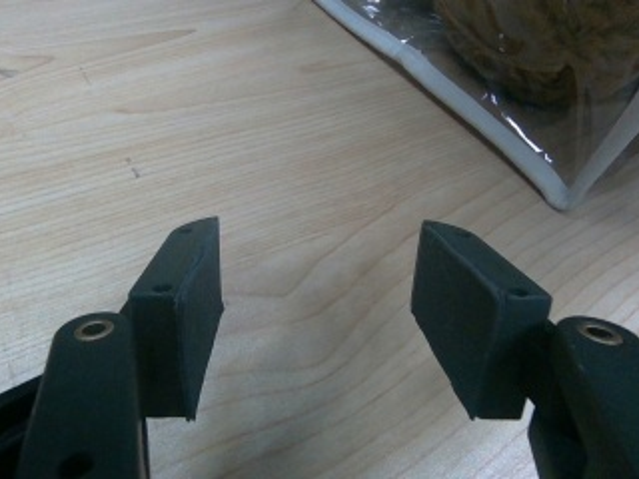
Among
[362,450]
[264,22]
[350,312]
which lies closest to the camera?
[362,450]

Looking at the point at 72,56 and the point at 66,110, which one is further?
the point at 72,56

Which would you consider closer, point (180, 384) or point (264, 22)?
point (180, 384)

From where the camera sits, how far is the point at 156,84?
7.59 inches

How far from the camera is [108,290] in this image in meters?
0.131

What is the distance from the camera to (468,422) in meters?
0.127

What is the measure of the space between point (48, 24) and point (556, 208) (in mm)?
254

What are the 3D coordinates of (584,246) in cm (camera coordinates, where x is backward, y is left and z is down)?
(-17.6, -10.1, 0.3)

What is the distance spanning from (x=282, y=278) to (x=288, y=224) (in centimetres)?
2.3

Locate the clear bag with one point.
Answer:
(546, 110)

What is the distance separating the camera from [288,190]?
16.7 cm

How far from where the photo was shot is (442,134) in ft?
0.665

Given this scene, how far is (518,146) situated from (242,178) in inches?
4.68

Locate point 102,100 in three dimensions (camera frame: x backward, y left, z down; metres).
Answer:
(-0.181, 0.095, -0.061)

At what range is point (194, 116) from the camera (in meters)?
0.184

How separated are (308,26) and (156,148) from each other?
0.408ft

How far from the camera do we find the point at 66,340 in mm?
62

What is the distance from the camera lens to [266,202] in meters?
0.162
